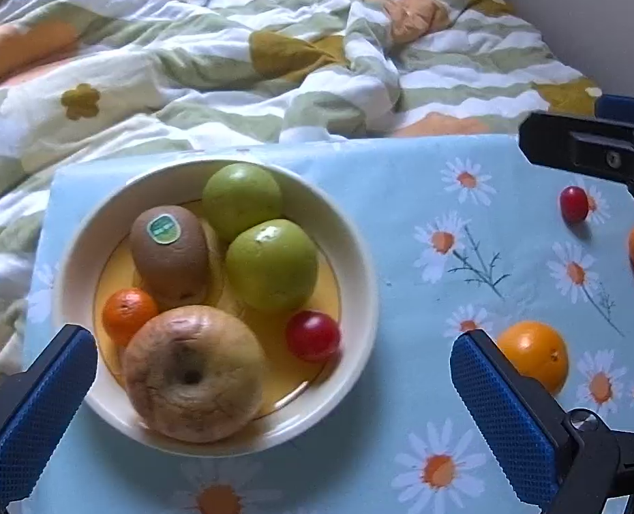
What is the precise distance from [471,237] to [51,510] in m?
0.36

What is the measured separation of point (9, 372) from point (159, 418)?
0.38m

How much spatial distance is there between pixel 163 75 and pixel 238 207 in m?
0.49

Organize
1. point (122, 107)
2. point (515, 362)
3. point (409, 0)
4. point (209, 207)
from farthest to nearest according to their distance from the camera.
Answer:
point (409, 0)
point (122, 107)
point (209, 207)
point (515, 362)

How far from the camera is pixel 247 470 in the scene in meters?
0.22

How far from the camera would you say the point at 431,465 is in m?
0.23

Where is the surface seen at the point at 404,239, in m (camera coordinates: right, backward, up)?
(0.067, -0.317, 0.012)

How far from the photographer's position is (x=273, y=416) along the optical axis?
0.23 m

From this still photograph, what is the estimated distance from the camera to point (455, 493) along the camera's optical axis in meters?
0.23

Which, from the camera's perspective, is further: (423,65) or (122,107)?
(423,65)

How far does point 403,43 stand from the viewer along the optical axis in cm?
78.6

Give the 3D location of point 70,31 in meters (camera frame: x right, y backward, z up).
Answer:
(-0.460, -0.607, 0.418)

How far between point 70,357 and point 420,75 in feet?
2.64

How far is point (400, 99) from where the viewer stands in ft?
2.28

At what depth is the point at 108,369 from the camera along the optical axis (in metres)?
0.23

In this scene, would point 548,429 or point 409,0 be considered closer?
point 548,429

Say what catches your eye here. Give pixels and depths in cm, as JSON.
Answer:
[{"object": "fruit bowl", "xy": [365, 270], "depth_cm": 25.9}]

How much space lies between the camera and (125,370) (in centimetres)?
18.5
